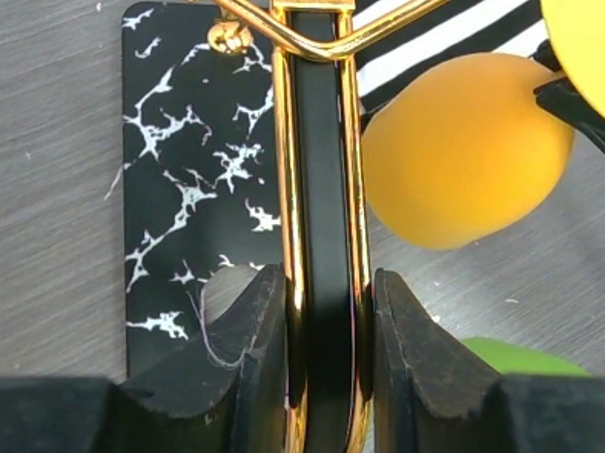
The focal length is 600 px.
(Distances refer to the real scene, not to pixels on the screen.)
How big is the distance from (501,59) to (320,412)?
15.7 centimetres

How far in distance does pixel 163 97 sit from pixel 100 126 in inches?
1.86

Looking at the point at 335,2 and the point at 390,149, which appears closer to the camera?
the point at 335,2

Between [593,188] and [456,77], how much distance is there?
296mm

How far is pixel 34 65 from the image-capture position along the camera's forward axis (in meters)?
0.400

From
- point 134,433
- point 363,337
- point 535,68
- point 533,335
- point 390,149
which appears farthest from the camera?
point 533,335

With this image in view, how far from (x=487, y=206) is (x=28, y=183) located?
29.4 cm

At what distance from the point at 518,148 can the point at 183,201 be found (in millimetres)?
235

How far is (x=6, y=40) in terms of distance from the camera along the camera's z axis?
398mm

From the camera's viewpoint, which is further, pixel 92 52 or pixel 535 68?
pixel 92 52

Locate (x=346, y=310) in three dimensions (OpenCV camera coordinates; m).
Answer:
(0.010, 0.018, 0.131)

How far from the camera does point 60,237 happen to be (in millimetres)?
391

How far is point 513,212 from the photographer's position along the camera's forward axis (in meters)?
0.233

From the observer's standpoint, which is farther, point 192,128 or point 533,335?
point 533,335

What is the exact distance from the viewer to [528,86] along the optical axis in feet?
0.681

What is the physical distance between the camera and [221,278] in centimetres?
38.8

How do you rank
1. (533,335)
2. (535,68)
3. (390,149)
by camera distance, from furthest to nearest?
(533,335)
(390,149)
(535,68)

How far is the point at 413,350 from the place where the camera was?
0.091 m

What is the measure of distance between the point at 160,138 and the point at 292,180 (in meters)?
0.278

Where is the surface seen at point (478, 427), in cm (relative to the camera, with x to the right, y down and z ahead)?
(1.3, 1.5, 4.3)

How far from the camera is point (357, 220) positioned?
5.27 inches

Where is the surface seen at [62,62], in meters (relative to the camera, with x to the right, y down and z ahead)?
(-0.159, -0.109, 0.404)

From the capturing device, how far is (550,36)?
0.143 metres
